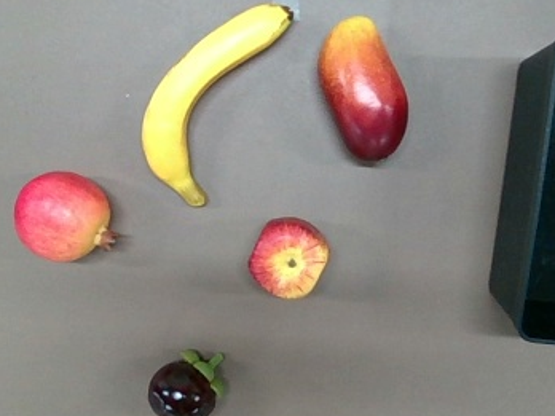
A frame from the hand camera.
[request] Quick check: is the small red apple seen at (291, 255) too wide for fingers that open to 100 millimetres? (Y/N)
[reply] N
[request] how far and which way, in camera directions (left/right, up/down, forward/back), is the small red apple seen at (291, 255) from the banana seen at (254, 29)? In millimeters, please.
[reply] right 30 millimetres; down 188 millimetres; forward 1 millimetre
